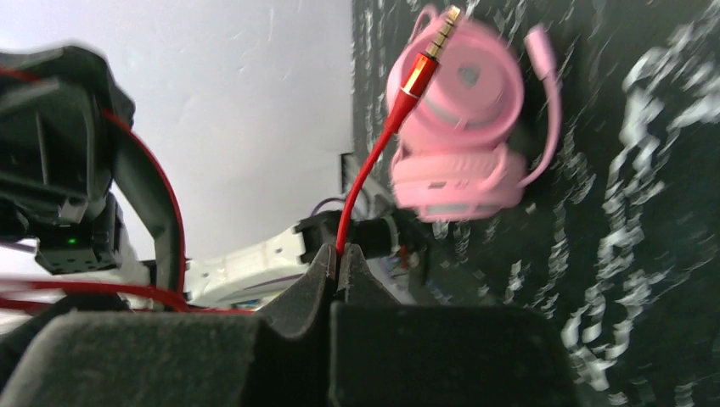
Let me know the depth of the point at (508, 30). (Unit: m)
Approximately 0.296 m

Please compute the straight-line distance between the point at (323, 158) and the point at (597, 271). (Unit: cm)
Approximately 65.5 cm

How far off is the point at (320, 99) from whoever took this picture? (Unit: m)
Approximately 0.778 m

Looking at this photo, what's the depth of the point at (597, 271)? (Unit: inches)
Approximately 9.7 in

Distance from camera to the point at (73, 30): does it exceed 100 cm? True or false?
False

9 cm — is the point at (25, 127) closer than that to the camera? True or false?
False

